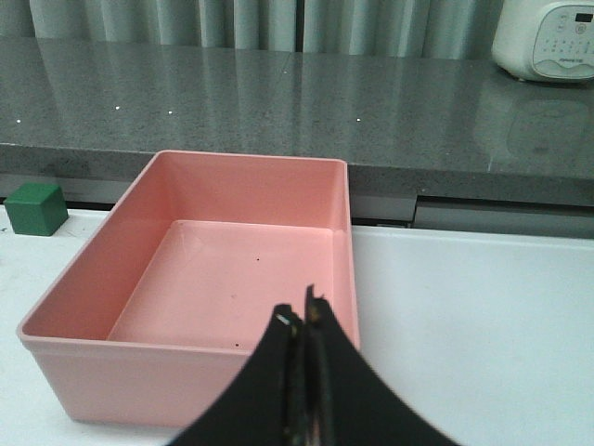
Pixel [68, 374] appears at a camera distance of 13.2 inches.
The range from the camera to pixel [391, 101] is 31.8 inches.
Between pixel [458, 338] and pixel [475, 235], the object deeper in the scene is pixel [475, 235].
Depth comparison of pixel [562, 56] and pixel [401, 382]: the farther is pixel [562, 56].
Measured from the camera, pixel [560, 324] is 18.8 inches away.
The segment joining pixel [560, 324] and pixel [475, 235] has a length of 6.5 inches.
